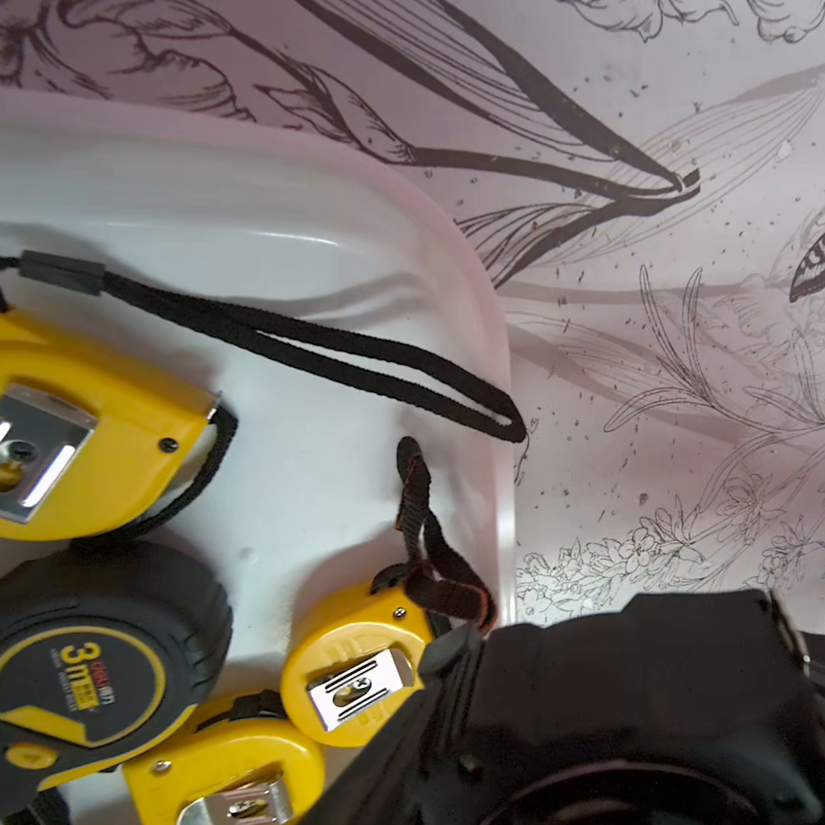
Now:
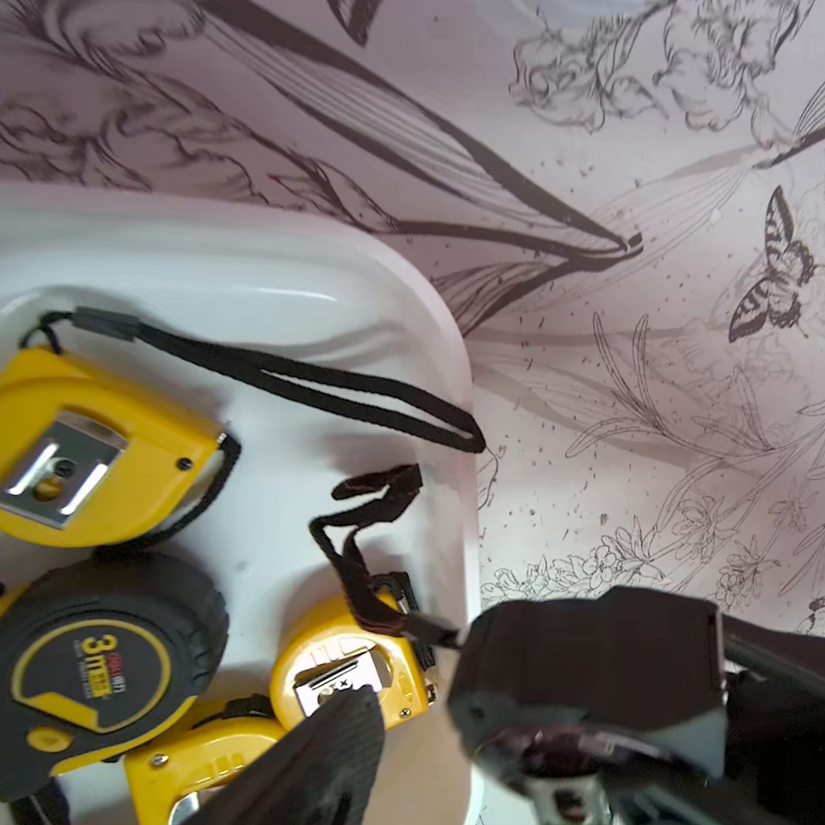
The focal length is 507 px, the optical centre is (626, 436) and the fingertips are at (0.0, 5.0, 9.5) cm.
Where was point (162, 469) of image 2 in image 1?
[142, 451]
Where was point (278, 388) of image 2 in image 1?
[278, 353]
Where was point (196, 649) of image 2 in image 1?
[193, 655]
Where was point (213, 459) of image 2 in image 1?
[203, 437]
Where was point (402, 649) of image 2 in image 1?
[425, 646]
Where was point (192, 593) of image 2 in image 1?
[187, 591]
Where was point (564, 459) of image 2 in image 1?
[602, 434]
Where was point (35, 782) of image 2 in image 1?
[21, 798]
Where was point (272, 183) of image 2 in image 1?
[261, 96]
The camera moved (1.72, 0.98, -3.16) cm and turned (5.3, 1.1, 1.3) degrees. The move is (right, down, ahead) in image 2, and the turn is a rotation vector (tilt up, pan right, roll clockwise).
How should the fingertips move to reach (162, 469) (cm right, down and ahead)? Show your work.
Same point in image 1: (142, 451)
Lens distortion: small
With the camera's turn undone = (142, 451) rotated by (-5.3, -1.1, -1.3) degrees = (120, 510)
Disparity in x = 120 - 162 = -42 px
Pixels from centre = 120 - 626 = -506 px
Depth = (focal length * move right - pixels from centre * move ahead) / disparity = (507 * 1.72 - (-506) * (-3.16)) / (-42) = (872.04 - 1598.96) / (-42) = -726.92 / (-42) = 17.3 cm
Right of the camera = (x - centre x) * depth / focal length = (162 - 626) * 17.3 / 507 = -15.8 cm
Down from the camera = (y - centre y) * depth / focal length = (469 - 436) * 17.3 / 507 = 1.1 cm
From the fingertips = (right, down, depth) - fingertips = (-15.8, 1.1, 17.3) - (0.0, 5.0, 9.5) = (-15.8, -3.9, 7.8) cm
If I closed now, would that point be between the fingertips? no
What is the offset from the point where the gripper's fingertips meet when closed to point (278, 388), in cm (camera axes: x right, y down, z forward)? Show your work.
Same point in image 1: (278, 353)
Lens distortion: small
With the camera's turn undone = (278, 353) rotated by (-5.3, -1.1, -1.3) degrees = (266, 408)
Disparity in y = 408 - 388 = 20 px
Pixels from centre = 408 - 436 = -28 px
Depth = (focal length * move down - pixels from centre * move ahead) / disparity = (507 * 0.98 - (-28) * (-3.16)) / 20 = (496.86 - 88.48) / 20 = 408.38 / 20 = 20.4 cm
Right of the camera = (x - centre x) * depth / focal length = (278 - 626) * 20.4 / 507 = -14.0 cm
Down from the camera = (y - centre y) * depth / focal length = (388 - 436) * 20.4 / 507 = -1.9 cm
From the fingertips = (right, down, depth) - fingertips = (-14.0, -1.9, 20.4) - (0.0, 5.0, 9.5) = (-14.0, -6.9, 10.9) cm
If I closed now, would that point be between the fingertips? no
